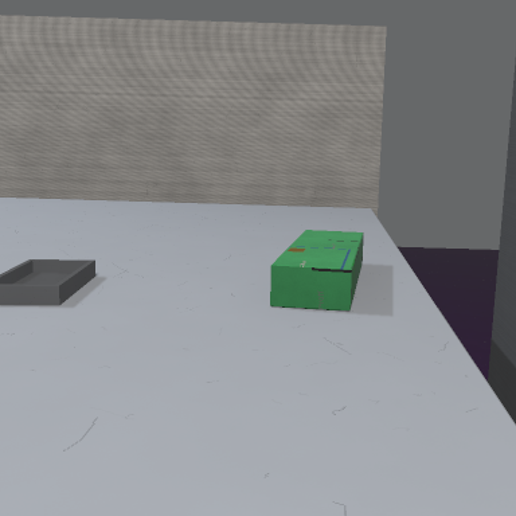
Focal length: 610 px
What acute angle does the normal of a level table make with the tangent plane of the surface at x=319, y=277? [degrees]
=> 0°.
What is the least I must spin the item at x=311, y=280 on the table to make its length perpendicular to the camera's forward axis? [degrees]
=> 78°.
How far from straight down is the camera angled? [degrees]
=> 79°.
